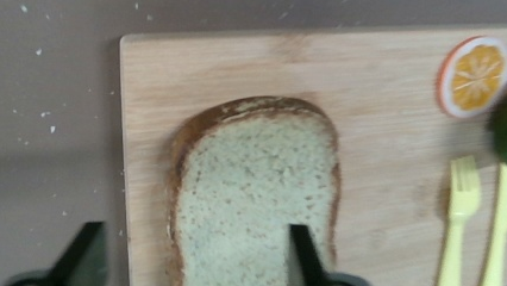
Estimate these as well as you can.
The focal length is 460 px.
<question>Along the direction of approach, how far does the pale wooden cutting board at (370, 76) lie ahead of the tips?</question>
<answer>13.1 centimeters</answer>
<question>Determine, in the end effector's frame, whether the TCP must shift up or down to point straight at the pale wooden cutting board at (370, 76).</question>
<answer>up</answer>
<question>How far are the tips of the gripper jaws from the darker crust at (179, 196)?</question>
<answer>9.9 centimeters</answer>
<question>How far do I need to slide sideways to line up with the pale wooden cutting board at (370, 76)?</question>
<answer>10.0 centimeters right</answer>
